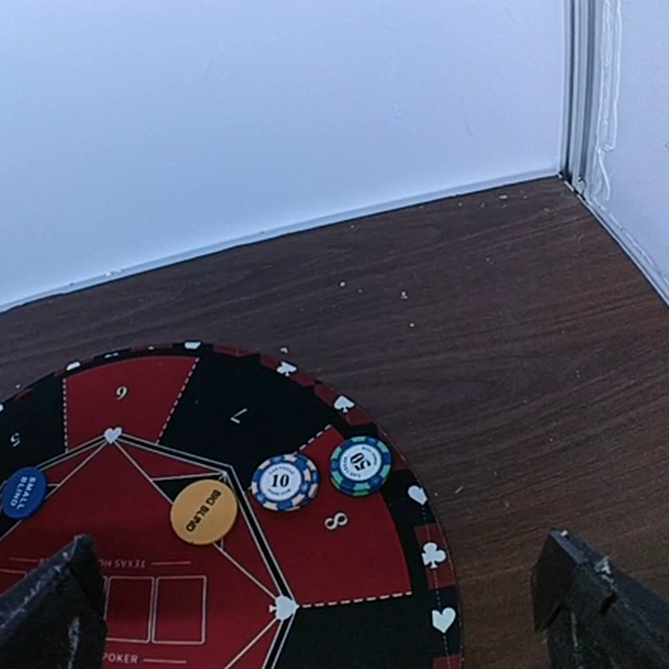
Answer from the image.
How far past the fingertips, in the pointing direction, is the blue button seen at 26,487?
The gripper's remaining advance to be level with the blue button seen at 26,487 is 20.4 cm.
so is the blue button seen at 26,487 left of the tool tip or what
yes
